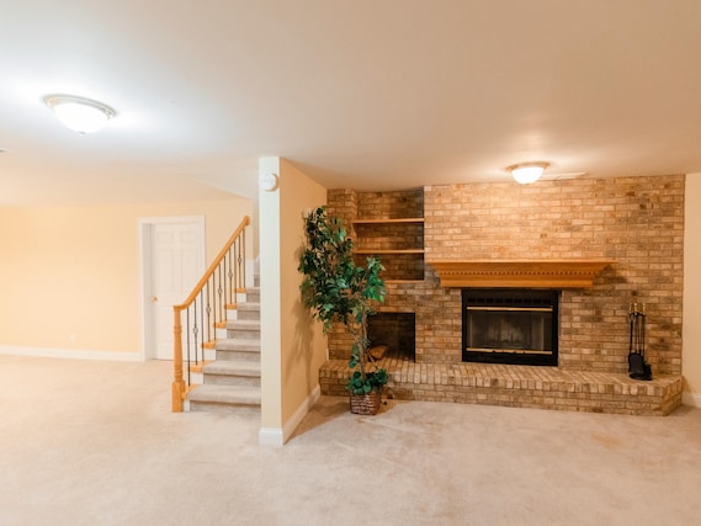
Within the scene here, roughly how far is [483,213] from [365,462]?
2760 mm

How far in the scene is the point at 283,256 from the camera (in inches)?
117

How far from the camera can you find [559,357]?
12.9ft

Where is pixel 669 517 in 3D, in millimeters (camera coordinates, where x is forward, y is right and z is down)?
(2061, 1813, 1449)

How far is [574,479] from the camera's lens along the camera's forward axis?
2411mm

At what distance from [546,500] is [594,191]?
9.88 feet

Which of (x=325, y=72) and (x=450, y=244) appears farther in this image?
(x=450, y=244)

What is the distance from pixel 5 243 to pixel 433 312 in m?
6.62

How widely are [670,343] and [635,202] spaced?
4.80ft

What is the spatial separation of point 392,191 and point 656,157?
8.13ft

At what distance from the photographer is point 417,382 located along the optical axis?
3.77 metres

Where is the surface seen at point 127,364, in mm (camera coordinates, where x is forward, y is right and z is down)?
(5207, -3159, 1432)

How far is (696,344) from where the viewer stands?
11.7 ft

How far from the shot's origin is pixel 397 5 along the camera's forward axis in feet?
3.74

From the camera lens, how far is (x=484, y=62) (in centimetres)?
148

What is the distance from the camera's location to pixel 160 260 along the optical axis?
5.33m

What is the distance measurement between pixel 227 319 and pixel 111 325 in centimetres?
234

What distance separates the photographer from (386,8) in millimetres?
1151

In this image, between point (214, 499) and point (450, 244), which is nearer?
point (214, 499)

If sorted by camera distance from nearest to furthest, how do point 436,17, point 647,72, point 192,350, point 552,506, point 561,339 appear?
point 436,17, point 647,72, point 552,506, point 561,339, point 192,350

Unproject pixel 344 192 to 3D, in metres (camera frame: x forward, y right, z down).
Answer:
(4.23, -0.07, -0.81)

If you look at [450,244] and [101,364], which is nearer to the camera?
[450,244]

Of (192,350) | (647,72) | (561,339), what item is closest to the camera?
(647,72)
